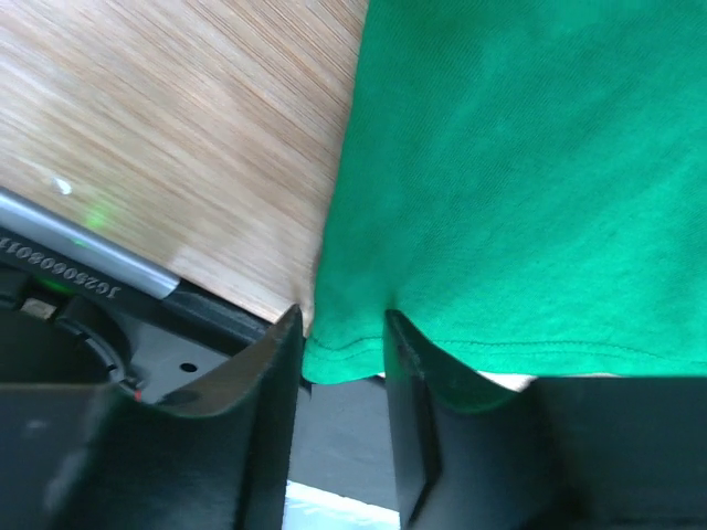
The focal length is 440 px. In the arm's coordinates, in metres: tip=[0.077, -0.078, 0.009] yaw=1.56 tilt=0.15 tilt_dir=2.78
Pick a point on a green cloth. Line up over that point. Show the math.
Green cloth: pixel (519, 204)
Where the gripper would land: (344, 315)
Offset right in the picture ~ 0.050 m
Offset up in the picture ~ 0.046 m
Picture right, in the arm's axes = (cos(yaw), sin(yaw)) = (cos(1.56), sin(1.56)) = (0.011, 1.000)
Picture up, in the arm's axes = (-sin(yaw), cos(yaw)) = (-1.000, 0.011)
Move = offset right * picture right + offset up * picture up = 0.050 * (0.011, 1.000) + 0.046 * (-1.000, 0.011) = (-0.045, 0.051) m
Target = tip + move = (0.077, -0.078) + (-0.045, 0.051) = (0.032, -0.027) m
Distance to move = sqrt((-0.045)**2 + 0.051**2) = 0.068 m
Lined up to begin with (within 0.02 m)? 0.068 >= 0.02, so no
